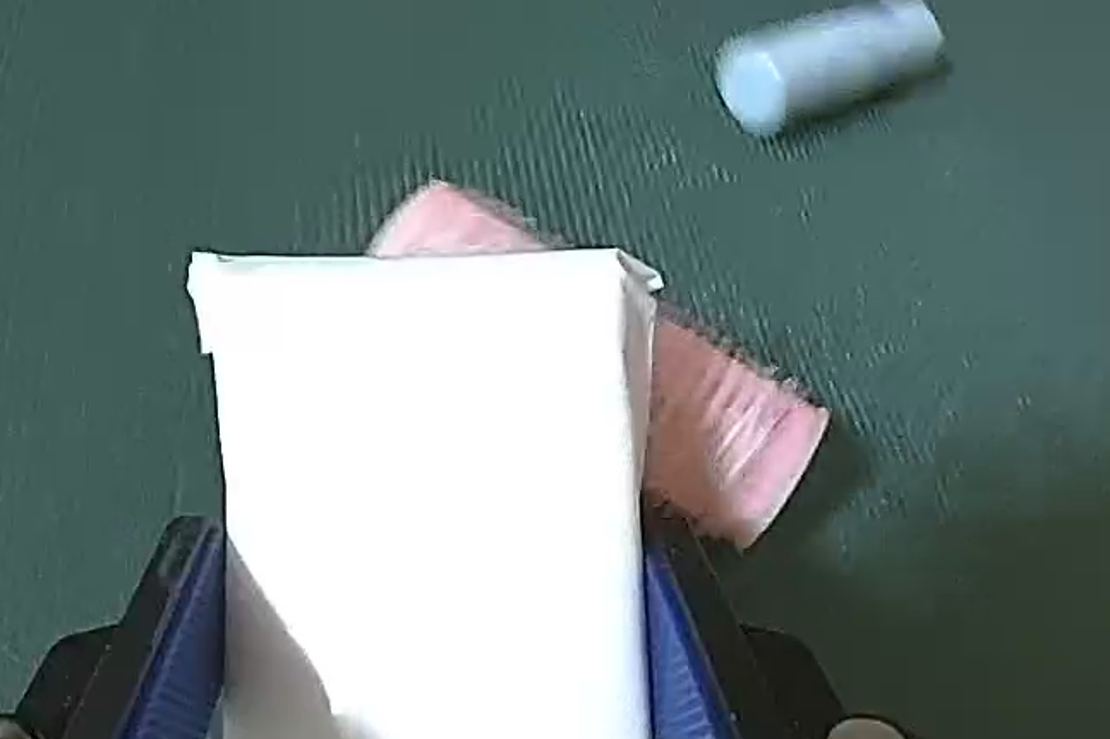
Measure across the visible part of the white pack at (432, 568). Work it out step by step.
Physical size ≈ 4.7 cm
Edge pixels: (227, 577), (642, 560)
Apparent size = √((642 - 227)² + (577 - 560)²) = 415 px
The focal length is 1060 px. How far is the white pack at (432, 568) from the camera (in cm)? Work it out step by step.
Depth = focal length × physical size / apparent size = 1060 × 4.7 / 415 = 12.0 cm
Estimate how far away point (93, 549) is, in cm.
14.2
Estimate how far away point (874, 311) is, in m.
0.200
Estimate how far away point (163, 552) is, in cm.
11.3
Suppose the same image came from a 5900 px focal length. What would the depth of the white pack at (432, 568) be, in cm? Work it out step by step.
Depth = focal length × physical size / apparent size = 5900 × 4.7 / 415 = 66.8 cm
